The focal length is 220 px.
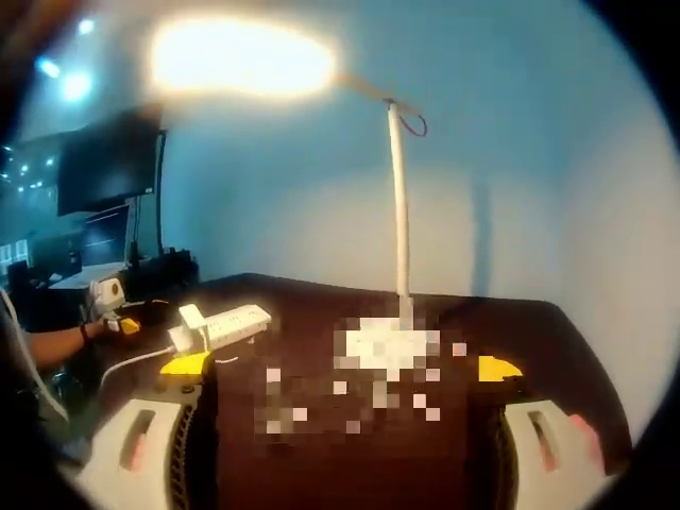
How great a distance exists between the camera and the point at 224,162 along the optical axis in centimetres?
104.0

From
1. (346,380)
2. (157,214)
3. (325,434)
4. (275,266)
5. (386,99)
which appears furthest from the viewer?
(157,214)

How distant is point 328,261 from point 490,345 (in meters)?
0.556

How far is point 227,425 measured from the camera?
0.164 metres

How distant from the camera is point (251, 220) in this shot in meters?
0.948

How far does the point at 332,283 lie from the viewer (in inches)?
29.50

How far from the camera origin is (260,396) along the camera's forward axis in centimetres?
22.0

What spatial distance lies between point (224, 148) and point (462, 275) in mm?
1284

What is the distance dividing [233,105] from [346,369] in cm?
139.4

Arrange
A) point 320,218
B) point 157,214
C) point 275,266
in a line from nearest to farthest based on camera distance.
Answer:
point 320,218
point 275,266
point 157,214

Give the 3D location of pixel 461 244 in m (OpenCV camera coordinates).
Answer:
(0.302, -0.031, 0.512)

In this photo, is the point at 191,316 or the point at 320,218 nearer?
the point at 191,316

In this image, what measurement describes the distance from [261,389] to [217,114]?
1559 millimetres

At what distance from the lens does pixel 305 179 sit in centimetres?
74.9

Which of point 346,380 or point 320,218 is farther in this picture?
point 320,218

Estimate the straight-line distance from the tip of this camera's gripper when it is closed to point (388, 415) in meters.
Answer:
0.130

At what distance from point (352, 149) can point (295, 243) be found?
1.279 ft

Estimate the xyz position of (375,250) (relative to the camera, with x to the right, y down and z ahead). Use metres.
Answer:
(0.097, -0.020, 0.647)

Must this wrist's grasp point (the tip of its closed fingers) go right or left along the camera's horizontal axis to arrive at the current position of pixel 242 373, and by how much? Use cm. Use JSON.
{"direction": "left", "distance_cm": 15.1}

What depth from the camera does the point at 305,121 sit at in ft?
2.348

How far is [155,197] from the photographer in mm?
1960

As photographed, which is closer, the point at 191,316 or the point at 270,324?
the point at 191,316

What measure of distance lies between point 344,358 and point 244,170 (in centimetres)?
96.4

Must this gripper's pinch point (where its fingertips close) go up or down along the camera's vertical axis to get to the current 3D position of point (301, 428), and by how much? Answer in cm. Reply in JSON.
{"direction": "down", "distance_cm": 11.7}

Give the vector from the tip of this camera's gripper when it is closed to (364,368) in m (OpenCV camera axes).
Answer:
(0.020, 0.095, 0.151)

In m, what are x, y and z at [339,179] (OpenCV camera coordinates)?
(-0.008, -0.245, 0.676)

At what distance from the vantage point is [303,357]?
1.032 feet
